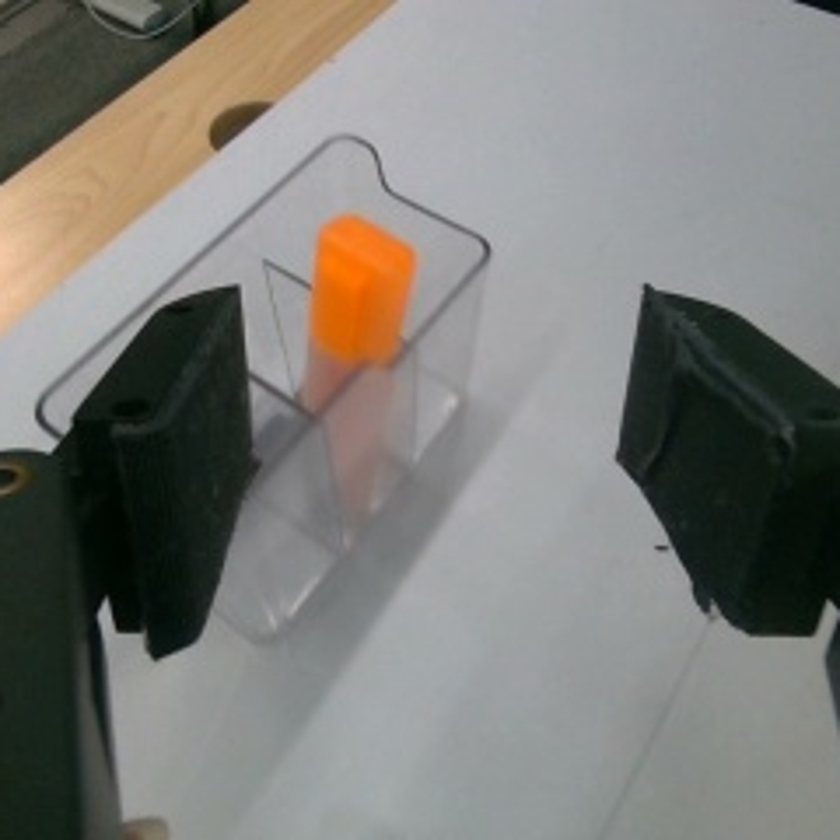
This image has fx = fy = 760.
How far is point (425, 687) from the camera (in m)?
0.249
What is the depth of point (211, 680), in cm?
25.1
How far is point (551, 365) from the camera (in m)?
0.315
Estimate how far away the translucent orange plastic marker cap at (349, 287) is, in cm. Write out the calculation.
Physical size ~ 2.4 cm
Endpoints: (317, 284), (407, 295)
Apparent size = sqrt((407 - 317)**2 + (295 - 284)**2) = 91 px
Distance from the camera = focal length * physical size / apparent size = 760 * 2.4 / 91 = 20.0 cm
